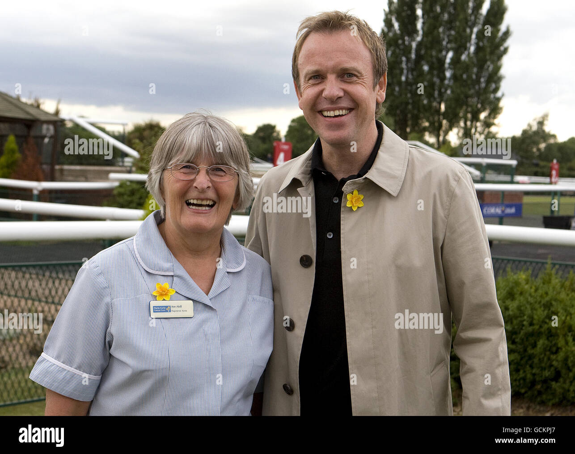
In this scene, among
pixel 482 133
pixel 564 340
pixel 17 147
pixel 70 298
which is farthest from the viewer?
pixel 482 133

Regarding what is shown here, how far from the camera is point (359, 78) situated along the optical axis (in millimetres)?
2294

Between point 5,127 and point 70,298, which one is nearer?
point 70,298

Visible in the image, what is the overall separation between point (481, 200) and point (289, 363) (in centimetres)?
1291

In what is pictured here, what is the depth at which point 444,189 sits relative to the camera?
214 cm

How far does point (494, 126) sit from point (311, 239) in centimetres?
3809

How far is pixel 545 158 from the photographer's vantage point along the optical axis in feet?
142

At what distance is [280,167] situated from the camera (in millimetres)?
2593

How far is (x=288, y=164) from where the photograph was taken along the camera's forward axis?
8.46 ft

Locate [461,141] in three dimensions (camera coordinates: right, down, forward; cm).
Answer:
(1103, -545, 3660)

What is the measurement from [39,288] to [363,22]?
2523mm

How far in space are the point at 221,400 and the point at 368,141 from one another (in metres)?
1.15

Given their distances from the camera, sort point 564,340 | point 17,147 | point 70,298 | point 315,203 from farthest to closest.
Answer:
point 17,147, point 564,340, point 315,203, point 70,298

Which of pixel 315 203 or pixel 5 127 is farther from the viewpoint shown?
pixel 5 127

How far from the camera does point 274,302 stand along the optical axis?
2.33 metres

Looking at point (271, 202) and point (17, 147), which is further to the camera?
point (17, 147)

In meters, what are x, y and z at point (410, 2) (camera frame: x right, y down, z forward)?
(8.05, -14.66, 37.65)

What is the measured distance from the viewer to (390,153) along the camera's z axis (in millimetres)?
2289

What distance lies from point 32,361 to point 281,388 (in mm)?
2010

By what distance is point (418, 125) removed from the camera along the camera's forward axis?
37.7 meters

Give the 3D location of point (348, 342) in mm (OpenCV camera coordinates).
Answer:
(225, 427, 2126)

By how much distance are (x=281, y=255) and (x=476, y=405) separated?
92 cm

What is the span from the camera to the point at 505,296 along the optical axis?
4.50m
